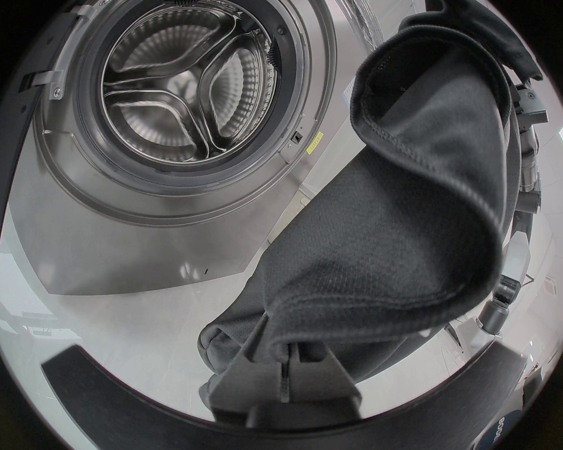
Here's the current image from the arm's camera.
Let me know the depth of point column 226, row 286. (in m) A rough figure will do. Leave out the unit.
0.45
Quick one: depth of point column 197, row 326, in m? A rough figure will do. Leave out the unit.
0.30
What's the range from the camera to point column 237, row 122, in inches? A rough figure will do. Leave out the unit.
18
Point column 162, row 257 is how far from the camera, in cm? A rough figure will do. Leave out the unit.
25
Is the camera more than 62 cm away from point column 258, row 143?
Nope
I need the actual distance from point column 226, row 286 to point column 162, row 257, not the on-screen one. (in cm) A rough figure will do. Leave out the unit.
24
